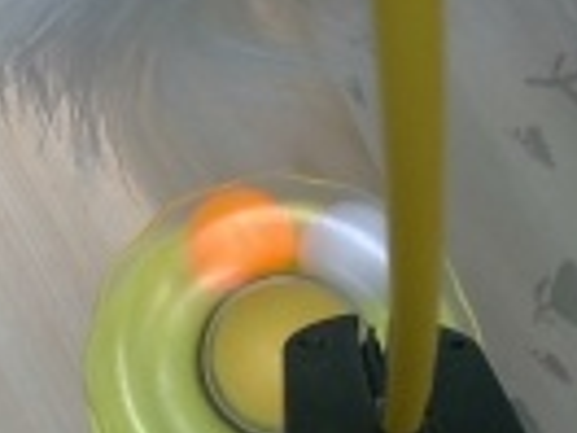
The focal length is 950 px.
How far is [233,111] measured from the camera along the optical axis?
0.360 metres

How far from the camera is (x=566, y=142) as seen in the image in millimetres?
212

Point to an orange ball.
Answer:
(242, 229)

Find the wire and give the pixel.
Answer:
(404,76)

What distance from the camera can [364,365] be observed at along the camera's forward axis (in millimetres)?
118

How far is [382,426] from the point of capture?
0.092 metres

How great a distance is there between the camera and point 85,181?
0.354m
